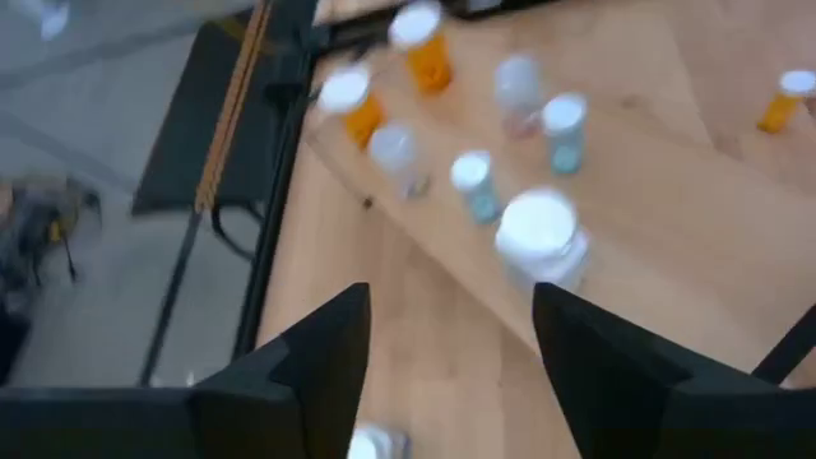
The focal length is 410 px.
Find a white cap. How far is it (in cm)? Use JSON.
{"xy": [421, 27], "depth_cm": 35.3}
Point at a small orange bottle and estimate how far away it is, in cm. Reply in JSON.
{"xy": [780, 114], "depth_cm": 40.8}
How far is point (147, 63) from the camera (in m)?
2.758
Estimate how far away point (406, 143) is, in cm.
31.1
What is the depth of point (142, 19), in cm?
306.6
